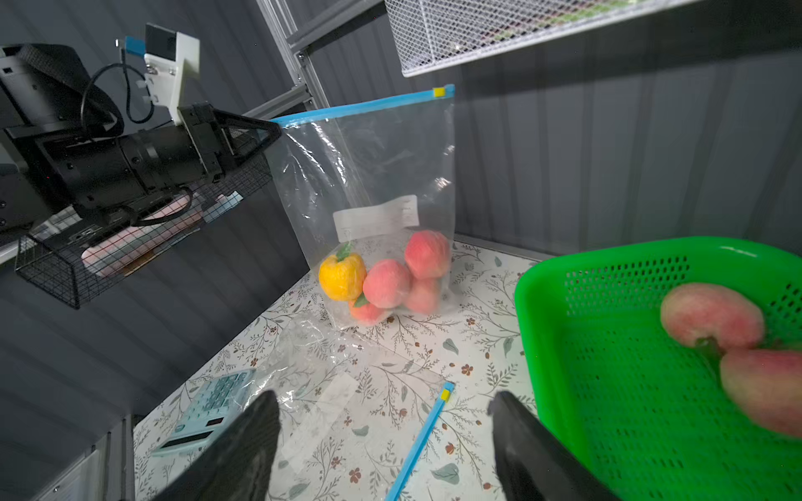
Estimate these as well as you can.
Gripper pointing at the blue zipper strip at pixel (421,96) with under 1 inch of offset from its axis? nope
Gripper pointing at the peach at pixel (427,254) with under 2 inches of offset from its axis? nope
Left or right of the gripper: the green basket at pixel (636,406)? right
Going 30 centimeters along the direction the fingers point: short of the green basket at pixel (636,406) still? nope
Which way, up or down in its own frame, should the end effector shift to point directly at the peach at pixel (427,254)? down
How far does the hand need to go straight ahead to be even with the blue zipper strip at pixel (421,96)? approx. 28.5 centimeters
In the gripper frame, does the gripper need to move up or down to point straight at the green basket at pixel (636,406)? down
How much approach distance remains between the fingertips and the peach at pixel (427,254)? approx. 28.8 centimeters
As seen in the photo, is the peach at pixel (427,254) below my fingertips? nope
